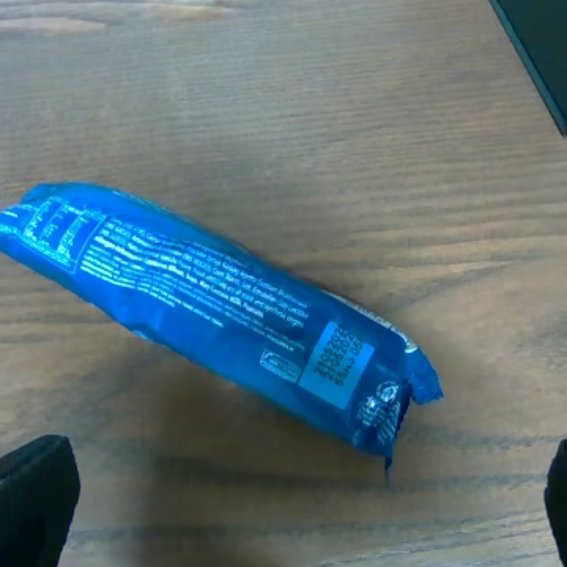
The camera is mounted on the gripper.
**Question:** what's the forward distance to the blue packet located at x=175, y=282 from the fingertips along the gripper's pointing direction
Tell me briefly.
**Answer:** Approx. 87 mm.

**Question:** Sideways move to line up with the blue packet, please. Tell me briefly.
**Answer:** 45 mm left.

